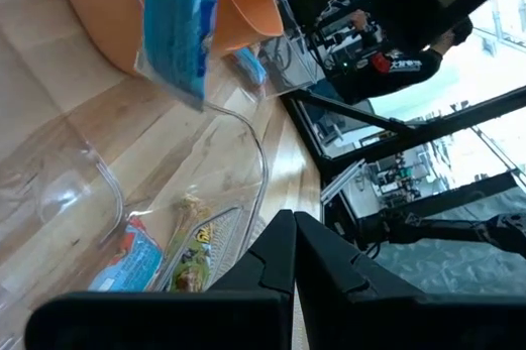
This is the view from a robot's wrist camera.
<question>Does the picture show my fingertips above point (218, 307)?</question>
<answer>yes</answer>
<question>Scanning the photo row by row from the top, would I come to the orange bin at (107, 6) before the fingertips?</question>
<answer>yes</answer>
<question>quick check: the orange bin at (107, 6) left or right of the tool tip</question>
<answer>left</answer>
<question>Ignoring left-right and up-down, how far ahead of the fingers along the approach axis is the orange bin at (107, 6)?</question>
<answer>15.8 centimeters</answer>
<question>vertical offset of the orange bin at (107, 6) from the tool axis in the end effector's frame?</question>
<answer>up: 8.7 centimeters</answer>
